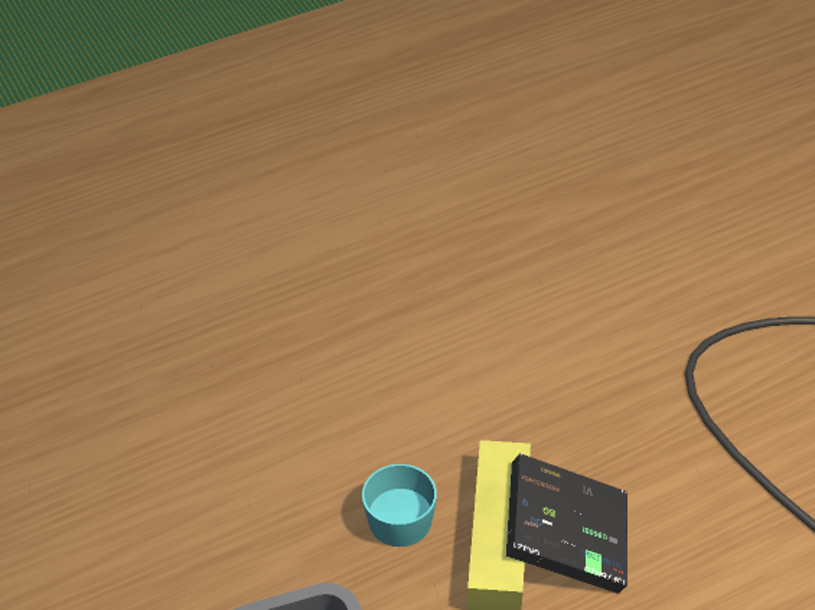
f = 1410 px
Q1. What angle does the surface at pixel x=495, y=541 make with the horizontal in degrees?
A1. 0°

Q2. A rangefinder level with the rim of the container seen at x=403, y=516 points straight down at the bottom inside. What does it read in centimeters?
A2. 2.3 centimetres

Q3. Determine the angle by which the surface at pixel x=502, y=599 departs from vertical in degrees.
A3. 0°

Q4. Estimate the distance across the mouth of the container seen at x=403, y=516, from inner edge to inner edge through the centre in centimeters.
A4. 4.7 centimetres

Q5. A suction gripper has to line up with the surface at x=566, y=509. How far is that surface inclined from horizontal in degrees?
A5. 25°

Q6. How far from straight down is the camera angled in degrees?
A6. 44°

